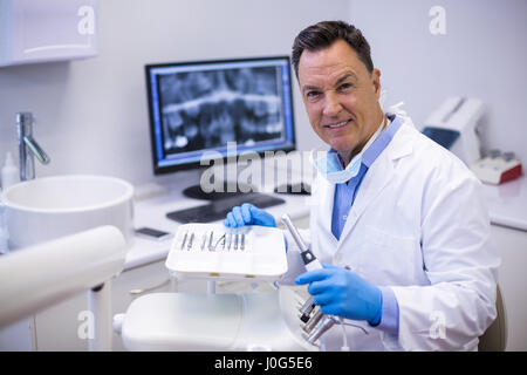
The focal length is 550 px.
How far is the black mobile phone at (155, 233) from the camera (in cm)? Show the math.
Edges: (135, 229), (170, 237)
True size across the line of sight ≈ 11.2 cm
Size in pixels = √((170 - 135)² + (237 - 229)²) = 36 px
Depth = focal length · true size / size in pixels = 550 · 11.2 / 36 = 171.1 cm
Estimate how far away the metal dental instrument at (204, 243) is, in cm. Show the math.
Edges: (207, 235), (202, 250)
True size across the line of sight ≈ 2.6 cm
Size in pixels = √((207 - 202)² + (250 - 235)²) = 16 px
Depth = focal length · true size / size in pixels = 550 · 2.6 / 16 = 89.4 cm
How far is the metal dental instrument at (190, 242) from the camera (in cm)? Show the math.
Edges: (192, 233), (188, 249)
True size across the line of sight ≈ 2.8 cm
Size in pixels = √((192 - 188)² + (249 - 233)²) = 16 px
Depth = focal length · true size / size in pixels = 550 · 2.8 / 16 = 96.2 cm
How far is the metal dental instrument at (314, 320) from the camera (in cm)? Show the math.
Edges: (320, 311), (305, 331)
True size across the line of sight ≈ 3.8 cm
Size in pixels = √((320 - 305)² + (331 - 311)²) = 25 px
Depth = focal length · true size / size in pixels = 550 · 3.8 / 25 = 83.6 cm
